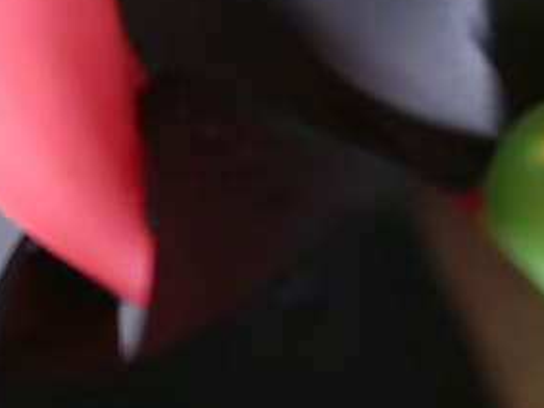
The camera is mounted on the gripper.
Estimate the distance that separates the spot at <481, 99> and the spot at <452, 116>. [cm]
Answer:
~0.6 cm.
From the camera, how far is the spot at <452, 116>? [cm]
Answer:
~13.3 cm.
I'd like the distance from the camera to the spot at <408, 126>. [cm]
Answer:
~13.7 cm.
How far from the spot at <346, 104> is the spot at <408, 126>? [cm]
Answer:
~1.1 cm.
